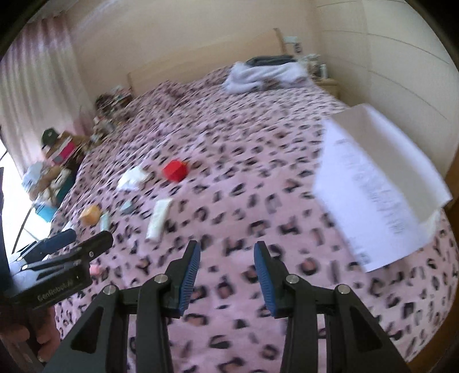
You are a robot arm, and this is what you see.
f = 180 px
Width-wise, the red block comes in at 6.6 cm.
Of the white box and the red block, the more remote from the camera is the red block.
